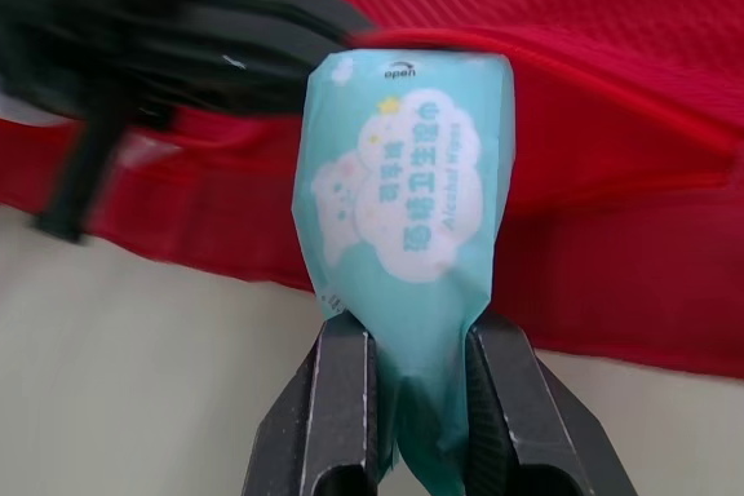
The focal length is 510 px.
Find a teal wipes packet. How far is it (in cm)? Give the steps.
Location: (406, 158)
Opposite edges: (306, 263), (492, 286)
Span in pixels = √((492 - 306)² + (286 - 263)²) = 187 px
True span ≈ 3.4 cm
Depth = focal length × true span / span in pixels = 510 × 3.4 / 187 = 9.3 cm
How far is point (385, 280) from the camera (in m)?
0.08
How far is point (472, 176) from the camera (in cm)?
8.5
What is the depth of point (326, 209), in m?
0.09
